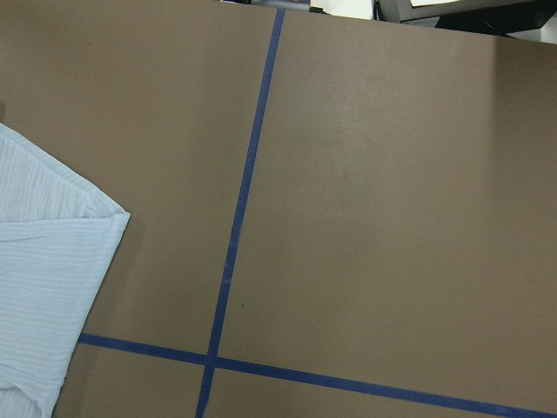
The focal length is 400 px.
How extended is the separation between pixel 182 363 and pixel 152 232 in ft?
0.446

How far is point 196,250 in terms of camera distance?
0.421 meters

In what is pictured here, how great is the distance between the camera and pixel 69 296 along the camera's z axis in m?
0.408

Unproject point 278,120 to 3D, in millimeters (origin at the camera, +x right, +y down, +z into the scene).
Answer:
(-2, -98, 451)

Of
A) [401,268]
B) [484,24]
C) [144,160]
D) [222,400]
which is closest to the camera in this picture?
[222,400]

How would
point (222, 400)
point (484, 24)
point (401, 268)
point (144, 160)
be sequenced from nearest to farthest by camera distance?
point (222, 400), point (401, 268), point (144, 160), point (484, 24)

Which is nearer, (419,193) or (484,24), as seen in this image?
(419,193)

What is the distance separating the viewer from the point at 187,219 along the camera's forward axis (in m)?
0.429

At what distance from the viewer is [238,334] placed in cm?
40.1

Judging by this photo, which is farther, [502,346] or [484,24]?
[484,24]

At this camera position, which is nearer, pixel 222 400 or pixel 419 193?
pixel 222 400

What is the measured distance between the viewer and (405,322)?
0.401 m

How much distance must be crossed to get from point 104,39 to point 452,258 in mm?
465

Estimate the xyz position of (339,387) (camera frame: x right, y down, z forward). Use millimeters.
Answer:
(58, 174, 389)

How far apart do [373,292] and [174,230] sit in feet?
0.711

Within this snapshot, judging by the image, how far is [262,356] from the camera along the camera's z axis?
396 mm

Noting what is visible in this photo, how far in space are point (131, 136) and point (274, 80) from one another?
0.568ft

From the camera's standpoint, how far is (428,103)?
1.482 feet

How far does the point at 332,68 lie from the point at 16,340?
0.441m

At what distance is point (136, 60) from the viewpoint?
1.545ft

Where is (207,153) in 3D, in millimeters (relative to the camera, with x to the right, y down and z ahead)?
(-79, -60, 444)

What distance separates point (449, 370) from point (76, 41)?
1.798ft

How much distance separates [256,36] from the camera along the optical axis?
474mm
